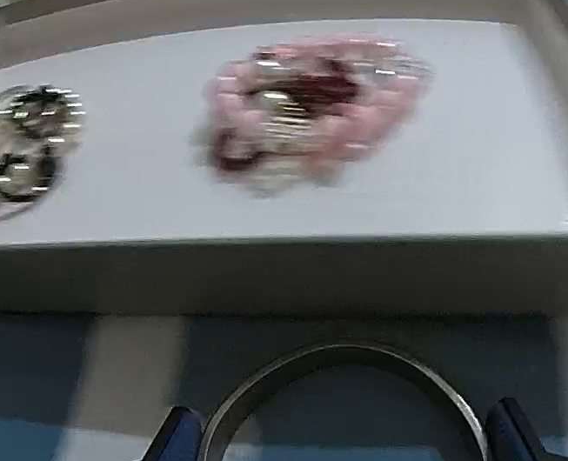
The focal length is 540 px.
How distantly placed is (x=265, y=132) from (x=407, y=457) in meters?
0.12

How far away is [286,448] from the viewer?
0.398 ft

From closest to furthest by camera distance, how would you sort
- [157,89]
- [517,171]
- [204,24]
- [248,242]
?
[248,242]
[517,171]
[157,89]
[204,24]

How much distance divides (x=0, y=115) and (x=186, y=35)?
107mm

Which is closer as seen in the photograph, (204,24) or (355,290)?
(355,290)

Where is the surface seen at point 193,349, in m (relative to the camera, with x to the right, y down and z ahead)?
(-0.025, 0.032, 0.144)

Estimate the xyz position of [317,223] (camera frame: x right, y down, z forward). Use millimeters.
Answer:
(11, -2, 167)

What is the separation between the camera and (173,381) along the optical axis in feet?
0.45

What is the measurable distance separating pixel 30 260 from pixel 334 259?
0.08m

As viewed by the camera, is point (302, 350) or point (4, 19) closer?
point (302, 350)

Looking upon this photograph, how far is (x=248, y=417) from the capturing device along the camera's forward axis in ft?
0.42

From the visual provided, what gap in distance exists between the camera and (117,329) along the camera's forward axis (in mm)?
152

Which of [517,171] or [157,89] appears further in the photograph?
[157,89]

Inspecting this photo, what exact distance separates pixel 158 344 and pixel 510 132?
143mm

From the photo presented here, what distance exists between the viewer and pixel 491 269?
11.7 cm

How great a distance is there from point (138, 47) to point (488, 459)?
261mm

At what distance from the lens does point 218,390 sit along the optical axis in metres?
0.14

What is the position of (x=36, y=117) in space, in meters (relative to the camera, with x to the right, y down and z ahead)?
(-0.110, -0.051, 0.217)

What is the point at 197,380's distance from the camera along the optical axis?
0.14 metres

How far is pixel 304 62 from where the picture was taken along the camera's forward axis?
0.714ft

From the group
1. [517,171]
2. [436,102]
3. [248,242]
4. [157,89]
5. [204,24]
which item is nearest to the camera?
[248,242]

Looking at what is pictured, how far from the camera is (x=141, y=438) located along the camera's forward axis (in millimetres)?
128

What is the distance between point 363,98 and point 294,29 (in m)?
0.09
